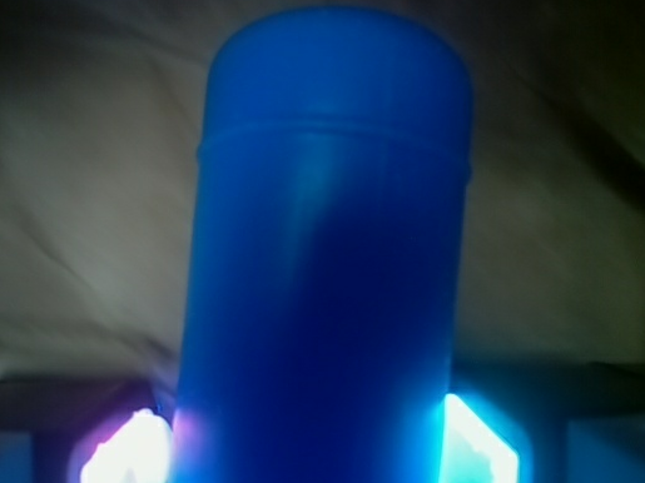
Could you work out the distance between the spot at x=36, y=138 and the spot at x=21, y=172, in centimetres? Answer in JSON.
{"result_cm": 0.7}
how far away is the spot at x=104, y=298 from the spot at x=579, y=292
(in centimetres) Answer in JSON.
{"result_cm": 8.7}
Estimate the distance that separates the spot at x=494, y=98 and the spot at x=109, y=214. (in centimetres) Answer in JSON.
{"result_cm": 7.2}
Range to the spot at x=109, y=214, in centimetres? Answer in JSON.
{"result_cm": 7.1}
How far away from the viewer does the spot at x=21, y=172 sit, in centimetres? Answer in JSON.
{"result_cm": 6.8}
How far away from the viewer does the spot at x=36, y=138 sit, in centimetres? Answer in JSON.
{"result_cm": 6.8}
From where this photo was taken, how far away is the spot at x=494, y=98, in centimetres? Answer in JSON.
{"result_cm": 7.6}
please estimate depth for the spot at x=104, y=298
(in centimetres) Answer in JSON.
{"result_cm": 7.2}
